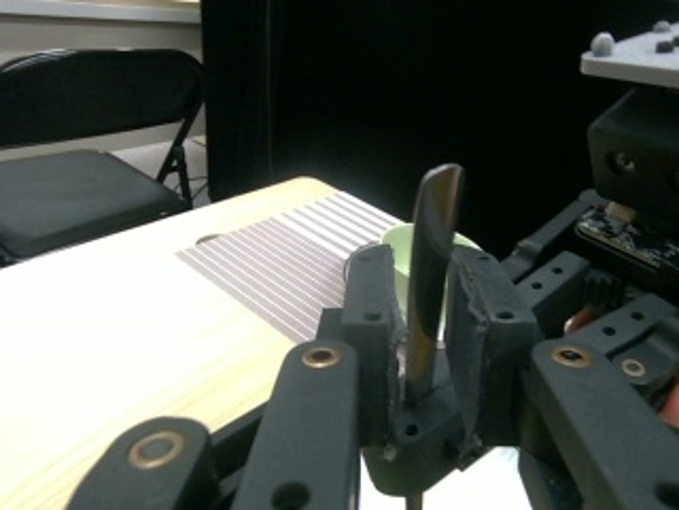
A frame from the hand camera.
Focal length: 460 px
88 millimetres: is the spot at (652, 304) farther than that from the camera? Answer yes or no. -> Yes.
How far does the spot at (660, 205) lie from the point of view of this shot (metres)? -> 0.124 metres.
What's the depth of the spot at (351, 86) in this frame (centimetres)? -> 142.1 centimetres.
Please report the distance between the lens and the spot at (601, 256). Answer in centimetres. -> 14.1 centimetres.
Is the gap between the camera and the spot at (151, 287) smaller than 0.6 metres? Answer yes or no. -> Yes.
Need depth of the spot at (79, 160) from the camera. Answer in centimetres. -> 117.7 centimetres.
